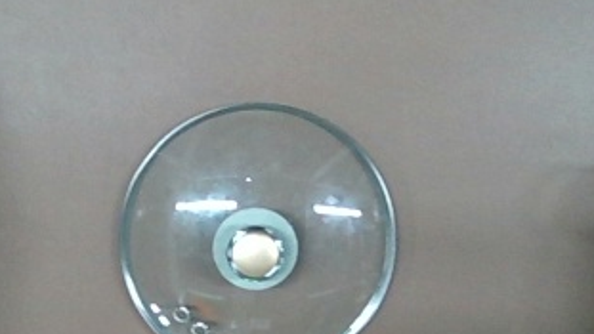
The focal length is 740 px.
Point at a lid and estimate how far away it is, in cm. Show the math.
Pixel: (325, 180)
Opposite edges: (119, 238), (396, 238)
Apparent size = 396 − 119 = 277 px
True size ≈ 24.3 cm
Distance from the camera = focal length × true size ÷ apparent size = 740 × 24.3 ÷ 277 = 64.9 cm
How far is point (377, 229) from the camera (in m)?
0.645
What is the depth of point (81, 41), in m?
0.638
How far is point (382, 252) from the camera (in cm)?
64.7
